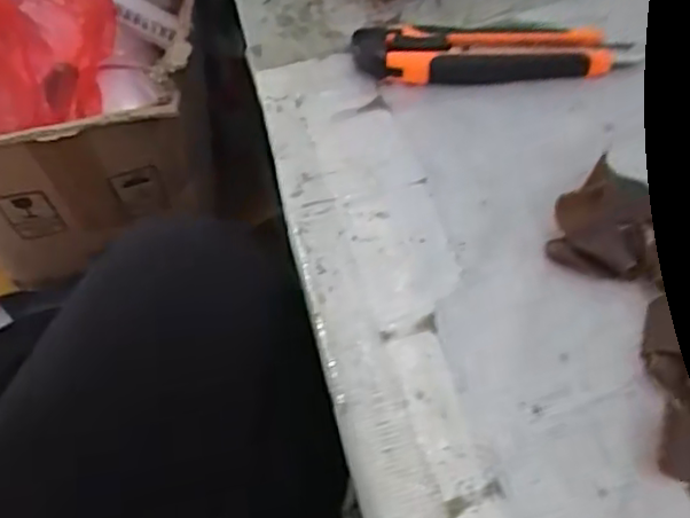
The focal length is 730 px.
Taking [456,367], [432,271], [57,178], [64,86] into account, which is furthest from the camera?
[64,86]

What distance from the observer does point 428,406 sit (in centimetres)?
29.5

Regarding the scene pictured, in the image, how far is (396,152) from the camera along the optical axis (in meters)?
0.378

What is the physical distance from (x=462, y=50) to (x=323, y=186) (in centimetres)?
11.6

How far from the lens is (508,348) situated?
12.30 inches

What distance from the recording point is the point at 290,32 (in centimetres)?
45.3

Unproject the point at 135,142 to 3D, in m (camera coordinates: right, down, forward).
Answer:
(-0.162, -0.090, 0.568)

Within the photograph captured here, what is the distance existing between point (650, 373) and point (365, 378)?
0.115 m

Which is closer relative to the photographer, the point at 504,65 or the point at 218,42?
the point at 504,65

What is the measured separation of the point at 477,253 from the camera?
1.124ft

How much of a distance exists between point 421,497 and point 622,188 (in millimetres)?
177

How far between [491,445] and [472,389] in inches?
0.97

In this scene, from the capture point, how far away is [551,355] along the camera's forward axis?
0.310m

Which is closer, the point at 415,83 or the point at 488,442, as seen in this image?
the point at 488,442

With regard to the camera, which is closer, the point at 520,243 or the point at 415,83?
the point at 520,243

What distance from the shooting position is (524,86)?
0.404 metres

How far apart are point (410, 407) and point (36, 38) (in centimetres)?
56.4

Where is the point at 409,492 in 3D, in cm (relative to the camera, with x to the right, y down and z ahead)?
(2.4, 8.7, 27.4)

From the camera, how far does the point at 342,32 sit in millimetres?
450

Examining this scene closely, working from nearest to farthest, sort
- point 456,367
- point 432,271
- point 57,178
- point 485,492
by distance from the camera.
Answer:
1. point 485,492
2. point 456,367
3. point 432,271
4. point 57,178

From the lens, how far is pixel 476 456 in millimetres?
281

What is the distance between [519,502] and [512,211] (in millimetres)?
142

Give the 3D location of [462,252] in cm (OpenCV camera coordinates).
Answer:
(5.5, -0.3, 34.4)
